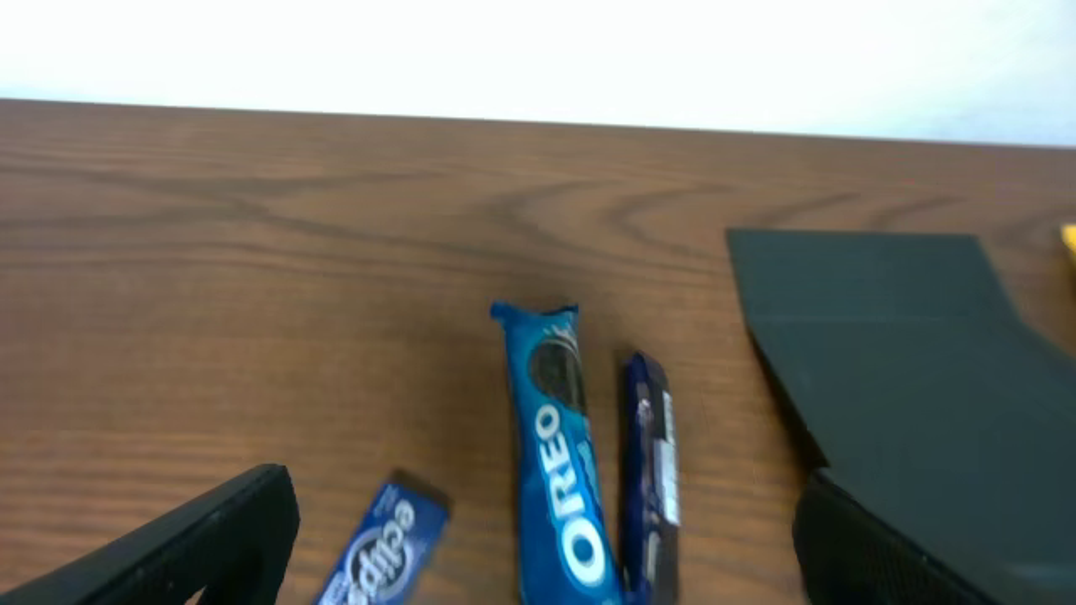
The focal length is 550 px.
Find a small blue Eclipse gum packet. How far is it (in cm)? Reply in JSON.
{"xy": [382, 562], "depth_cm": 26.2}
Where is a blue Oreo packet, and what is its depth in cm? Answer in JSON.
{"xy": [569, 577], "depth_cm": 25.1}
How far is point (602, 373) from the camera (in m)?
0.344
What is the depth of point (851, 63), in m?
0.443
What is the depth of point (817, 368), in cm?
32.9
